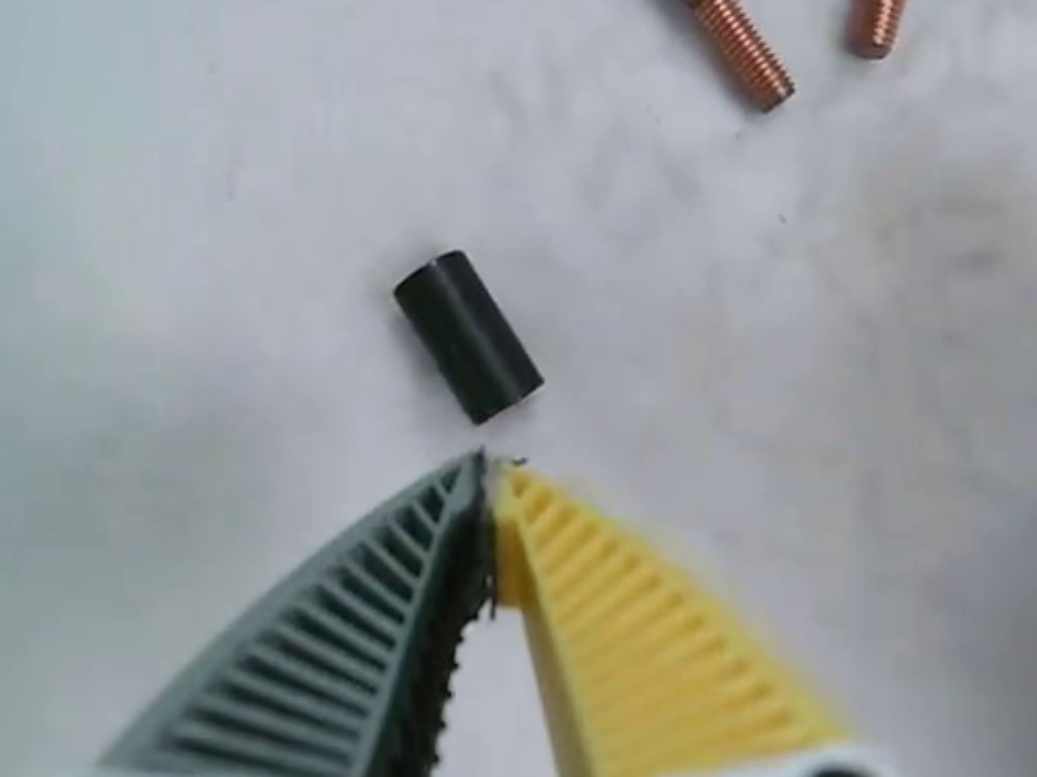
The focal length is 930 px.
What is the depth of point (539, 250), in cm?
20.7
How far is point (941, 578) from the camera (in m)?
0.199
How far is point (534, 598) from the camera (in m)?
0.108
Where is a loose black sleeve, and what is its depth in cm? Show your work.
Location: (469, 336)
Opposite edges: (423, 264), (511, 407)
Size in the image = √((511 − 423)² + (407 − 264)²) = 168 px
Real size ≈ 3.5 cm
Depth = focal length × real size ÷ size in the image = 930 × 3.5 ÷ 168 = 19.4 cm
